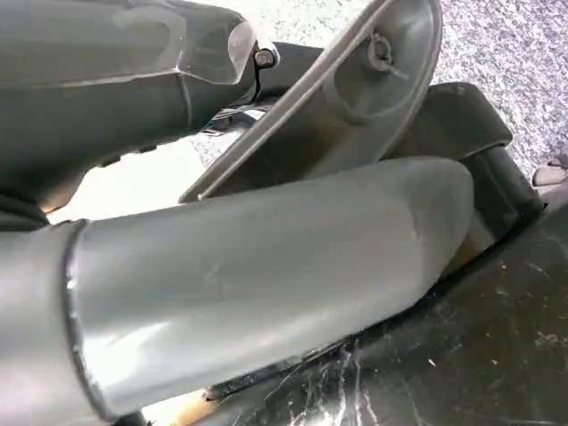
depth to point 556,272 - 9.5cm.
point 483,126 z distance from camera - 12.2cm.
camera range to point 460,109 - 12.0cm.
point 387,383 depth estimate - 8.9cm.
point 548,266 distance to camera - 9.6cm.
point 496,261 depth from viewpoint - 10.0cm.
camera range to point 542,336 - 9.0cm.
